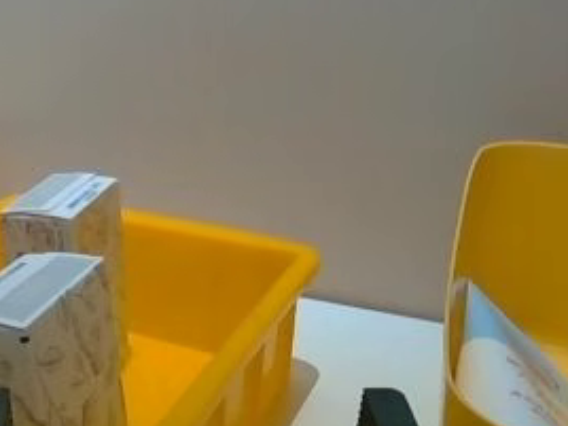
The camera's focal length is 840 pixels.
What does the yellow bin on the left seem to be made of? Yellow plastic
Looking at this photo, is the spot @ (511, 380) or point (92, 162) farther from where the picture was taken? Point (92, 162).
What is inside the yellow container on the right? A whitish item with some printing on it is inside the yellow container on the right.
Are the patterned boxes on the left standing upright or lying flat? The patterned boxes are standing upright.
